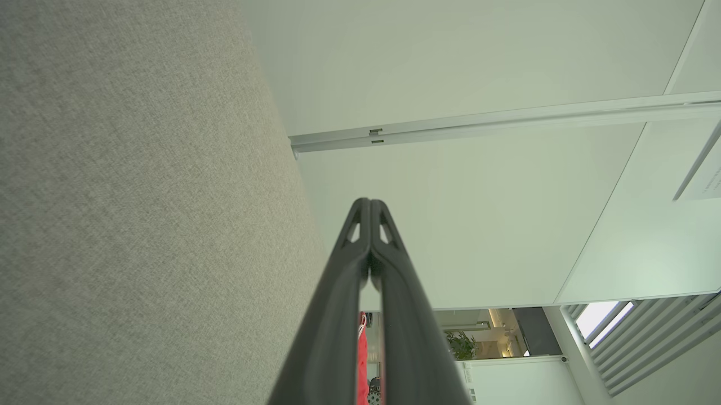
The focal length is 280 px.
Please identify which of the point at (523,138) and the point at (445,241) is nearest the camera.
The point at (523,138).
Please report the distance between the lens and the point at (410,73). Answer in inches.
25.1 in.
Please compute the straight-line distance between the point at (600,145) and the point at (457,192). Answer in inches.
15.0 in.
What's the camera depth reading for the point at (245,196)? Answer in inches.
10.1 in.
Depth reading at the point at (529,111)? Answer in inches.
26.2 in.
